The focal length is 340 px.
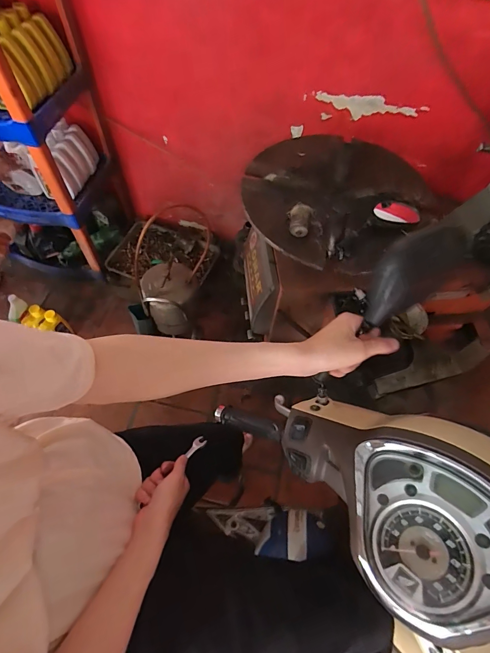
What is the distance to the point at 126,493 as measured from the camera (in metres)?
0.51

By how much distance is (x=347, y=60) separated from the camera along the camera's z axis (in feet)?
3.48

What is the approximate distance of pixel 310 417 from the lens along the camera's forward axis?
1.525 feet

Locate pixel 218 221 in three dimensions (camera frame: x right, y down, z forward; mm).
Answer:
(-141, -566, 1821)

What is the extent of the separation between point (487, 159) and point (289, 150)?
2.431 ft

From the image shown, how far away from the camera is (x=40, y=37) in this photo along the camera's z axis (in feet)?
3.74

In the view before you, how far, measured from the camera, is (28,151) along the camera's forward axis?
1.30 meters

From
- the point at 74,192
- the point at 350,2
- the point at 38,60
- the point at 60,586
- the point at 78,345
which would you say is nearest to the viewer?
the point at 78,345

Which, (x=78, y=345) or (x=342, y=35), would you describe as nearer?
(x=78, y=345)

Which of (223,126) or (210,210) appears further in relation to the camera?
(210,210)

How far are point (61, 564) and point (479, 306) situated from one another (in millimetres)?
1356

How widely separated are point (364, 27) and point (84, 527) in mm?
1378

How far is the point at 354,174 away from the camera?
3.189 ft

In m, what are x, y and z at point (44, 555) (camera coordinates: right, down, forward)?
(-0.229, 0.262, 0.384)

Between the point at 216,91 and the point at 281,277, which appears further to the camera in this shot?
the point at 216,91

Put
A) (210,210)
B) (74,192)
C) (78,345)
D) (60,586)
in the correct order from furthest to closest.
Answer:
(210,210) > (74,192) > (60,586) > (78,345)

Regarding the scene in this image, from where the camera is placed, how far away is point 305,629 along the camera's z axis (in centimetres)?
41.8

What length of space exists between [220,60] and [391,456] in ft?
4.53

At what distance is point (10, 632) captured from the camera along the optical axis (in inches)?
11.55

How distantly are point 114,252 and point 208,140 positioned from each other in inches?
27.75

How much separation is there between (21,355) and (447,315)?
1325mm

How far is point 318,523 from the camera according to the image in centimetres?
78.9

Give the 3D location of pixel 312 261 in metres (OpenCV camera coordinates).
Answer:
(0.167, -0.159, 0.827)
